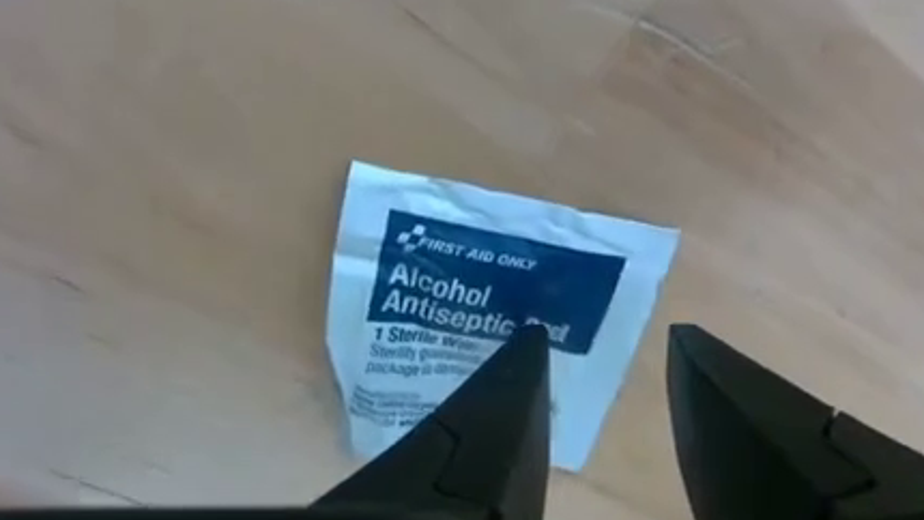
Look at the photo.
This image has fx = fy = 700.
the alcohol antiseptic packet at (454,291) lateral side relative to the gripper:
left
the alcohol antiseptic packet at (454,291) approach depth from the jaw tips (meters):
0.012
